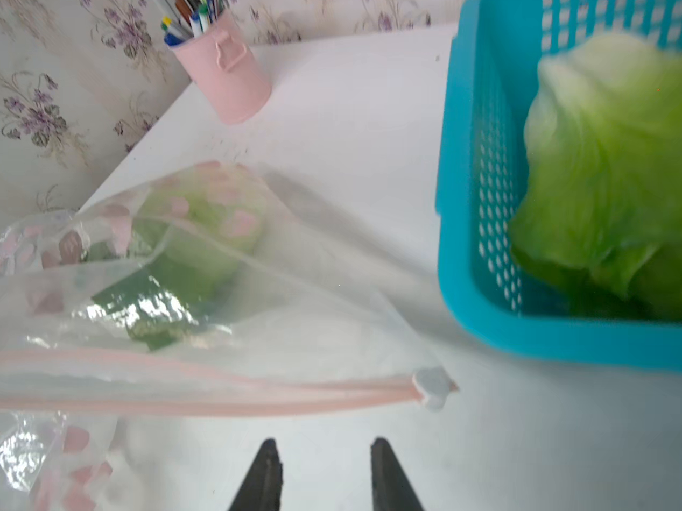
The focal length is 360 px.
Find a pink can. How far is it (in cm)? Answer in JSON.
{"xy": [216, 56], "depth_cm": 47.1}
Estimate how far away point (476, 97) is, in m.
0.21
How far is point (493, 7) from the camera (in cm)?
26.1
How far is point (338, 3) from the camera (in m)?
0.55
